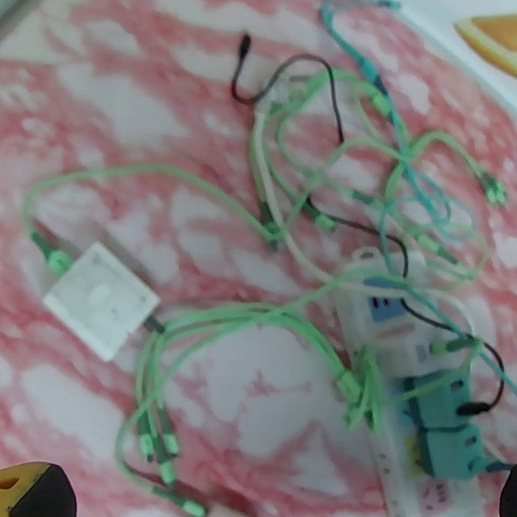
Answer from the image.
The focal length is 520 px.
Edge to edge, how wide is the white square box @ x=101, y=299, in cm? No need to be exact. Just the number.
6
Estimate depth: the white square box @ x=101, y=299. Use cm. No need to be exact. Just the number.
30
